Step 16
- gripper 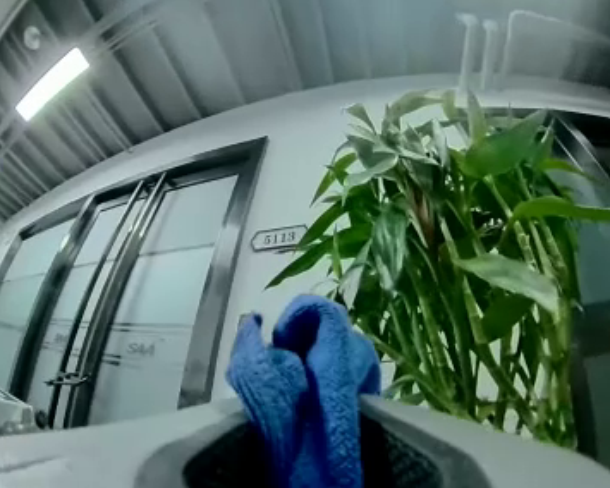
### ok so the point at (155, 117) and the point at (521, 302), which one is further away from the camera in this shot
the point at (155, 117)

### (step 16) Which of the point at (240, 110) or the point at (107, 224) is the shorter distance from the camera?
the point at (107, 224)

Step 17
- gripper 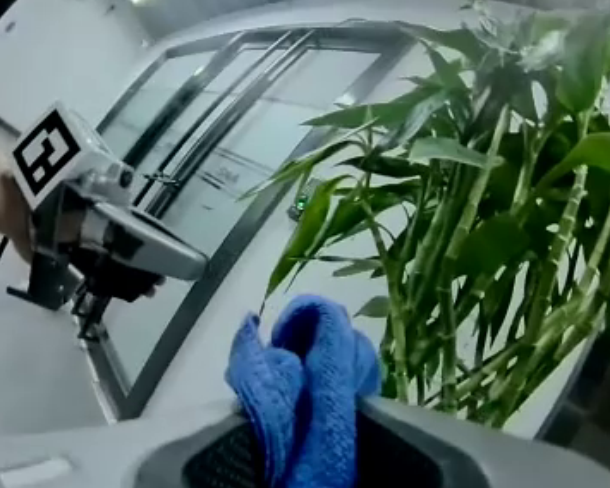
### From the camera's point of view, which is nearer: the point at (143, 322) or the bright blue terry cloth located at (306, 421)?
the bright blue terry cloth located at (306, 421)

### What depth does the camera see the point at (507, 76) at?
0.21 m

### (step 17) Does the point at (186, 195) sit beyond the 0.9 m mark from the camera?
yes

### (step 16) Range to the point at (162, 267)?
1.31 m

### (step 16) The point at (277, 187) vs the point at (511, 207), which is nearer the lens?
the point at (511, 207)

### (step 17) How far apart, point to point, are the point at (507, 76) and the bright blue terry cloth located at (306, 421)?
0.35 m

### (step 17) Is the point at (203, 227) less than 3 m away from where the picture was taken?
yes

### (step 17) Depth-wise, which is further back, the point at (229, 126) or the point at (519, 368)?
the point at (229, 126)

